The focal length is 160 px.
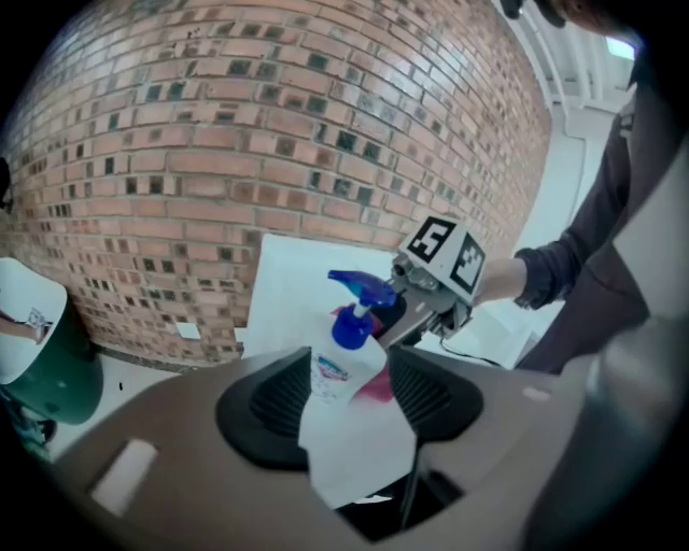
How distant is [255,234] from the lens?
40.9 cm

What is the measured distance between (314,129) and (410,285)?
1.366ft

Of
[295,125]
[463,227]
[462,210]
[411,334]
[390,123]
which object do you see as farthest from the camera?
[462,210]

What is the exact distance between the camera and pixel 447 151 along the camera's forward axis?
0.451m

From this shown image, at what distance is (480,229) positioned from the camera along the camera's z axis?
76.7 centimetres

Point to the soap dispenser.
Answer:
(341,372)

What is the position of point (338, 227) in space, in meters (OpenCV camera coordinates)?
(-0.025, -0.137, 0.488)

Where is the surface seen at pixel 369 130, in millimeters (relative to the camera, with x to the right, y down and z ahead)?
(62, -384, 355)

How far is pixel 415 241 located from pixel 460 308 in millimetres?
91

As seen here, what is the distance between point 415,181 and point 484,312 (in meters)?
0.543

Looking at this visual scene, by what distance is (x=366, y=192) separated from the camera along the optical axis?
0.453 metres

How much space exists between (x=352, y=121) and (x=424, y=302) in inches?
18.10

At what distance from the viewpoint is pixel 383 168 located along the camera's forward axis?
42.7cm

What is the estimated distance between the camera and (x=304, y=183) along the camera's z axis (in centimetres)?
38.4

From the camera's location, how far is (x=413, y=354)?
0.074 m

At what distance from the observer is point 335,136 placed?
34.0 centimetres

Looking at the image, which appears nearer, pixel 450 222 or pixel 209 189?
pixel 450 222

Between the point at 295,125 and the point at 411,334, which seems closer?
the point at 411,334
